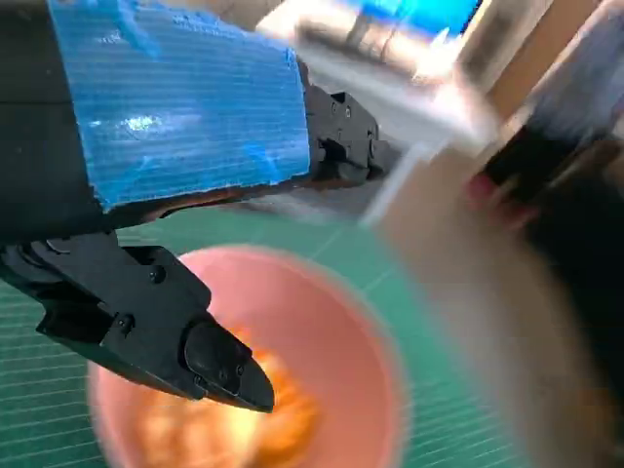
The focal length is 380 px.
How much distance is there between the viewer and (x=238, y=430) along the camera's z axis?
200 millimetres

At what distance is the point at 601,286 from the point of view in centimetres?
123.1

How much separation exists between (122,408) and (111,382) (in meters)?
0.013

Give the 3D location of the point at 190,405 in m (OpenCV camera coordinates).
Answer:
(-0.063, 0.089, 0.200)

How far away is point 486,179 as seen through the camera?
6.707 ft

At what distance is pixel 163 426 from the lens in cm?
19.4

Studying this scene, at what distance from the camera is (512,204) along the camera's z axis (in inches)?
76.47

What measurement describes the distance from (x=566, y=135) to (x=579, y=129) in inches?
2.58

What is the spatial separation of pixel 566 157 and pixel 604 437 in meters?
1.074

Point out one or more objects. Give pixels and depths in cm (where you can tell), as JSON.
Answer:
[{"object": "bread", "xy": [245, 420], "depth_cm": 20.4}, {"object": "bowl", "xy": [331, 332]}]

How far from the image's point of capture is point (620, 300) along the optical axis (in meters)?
1.160

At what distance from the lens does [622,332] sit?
3.619 ft

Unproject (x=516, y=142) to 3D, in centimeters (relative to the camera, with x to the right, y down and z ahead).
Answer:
(99.3, -45.3, 183.4)

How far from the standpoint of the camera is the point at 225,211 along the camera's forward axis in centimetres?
40.3
